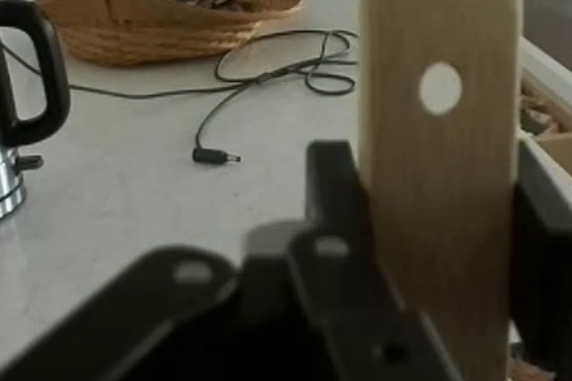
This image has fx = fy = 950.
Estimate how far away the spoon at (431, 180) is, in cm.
14.2
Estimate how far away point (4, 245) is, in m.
0.771
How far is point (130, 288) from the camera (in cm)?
11.6
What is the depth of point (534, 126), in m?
1.235
